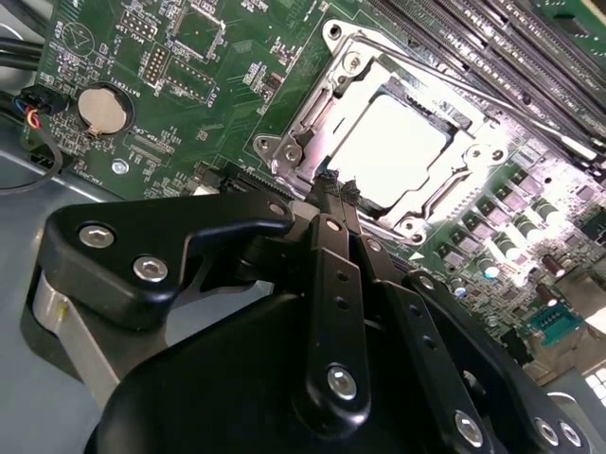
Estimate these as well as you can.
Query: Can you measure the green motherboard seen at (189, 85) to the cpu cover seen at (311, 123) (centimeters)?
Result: That's roughly 5.4 cm.
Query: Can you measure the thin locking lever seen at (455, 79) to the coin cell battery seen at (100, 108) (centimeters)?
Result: That's roughly 15.0 cm.
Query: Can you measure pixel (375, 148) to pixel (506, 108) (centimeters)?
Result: That's roughly 5.9 cm.
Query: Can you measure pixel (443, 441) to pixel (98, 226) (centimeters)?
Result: That's roughly 7.4 cm.
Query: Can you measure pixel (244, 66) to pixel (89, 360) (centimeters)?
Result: That's roughly 12.7 cm.
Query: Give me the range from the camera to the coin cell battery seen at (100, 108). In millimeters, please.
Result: Close to 158 mm.
